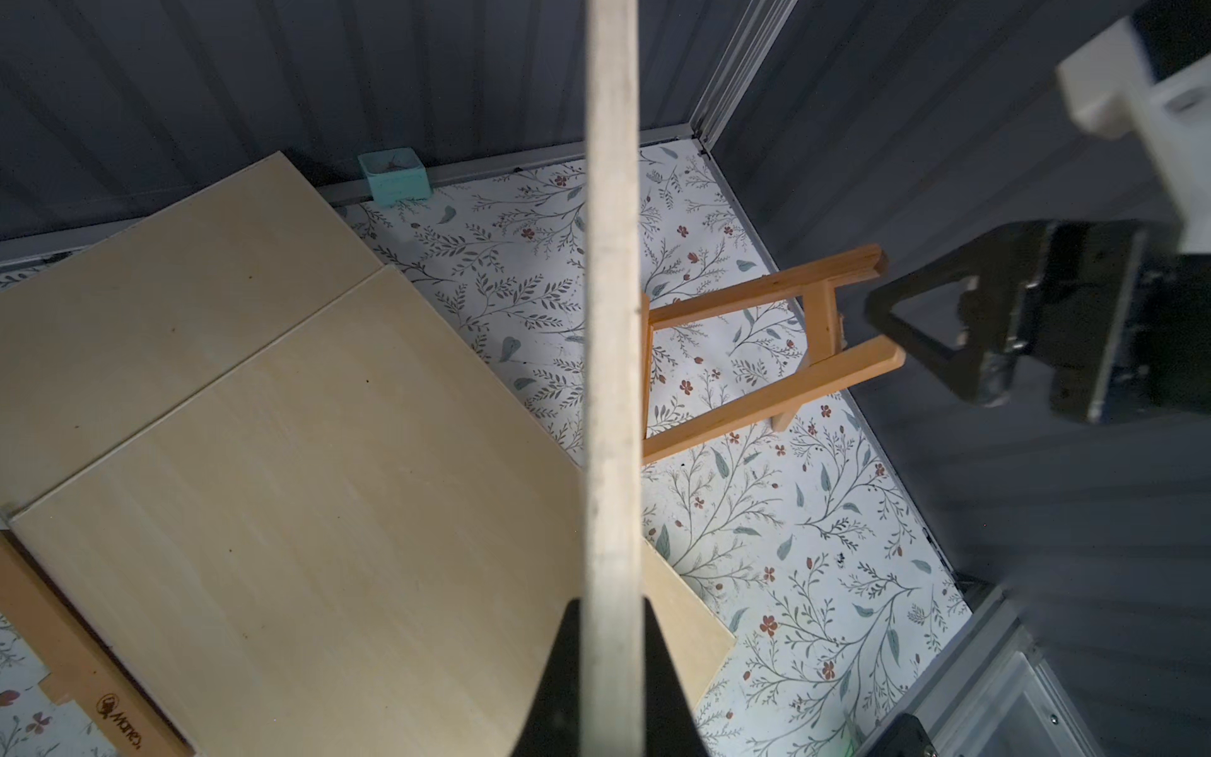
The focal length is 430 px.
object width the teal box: 5.7 centimeters
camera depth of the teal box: 45.0 centimeters
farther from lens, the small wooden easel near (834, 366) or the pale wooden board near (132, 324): the pale wooden board
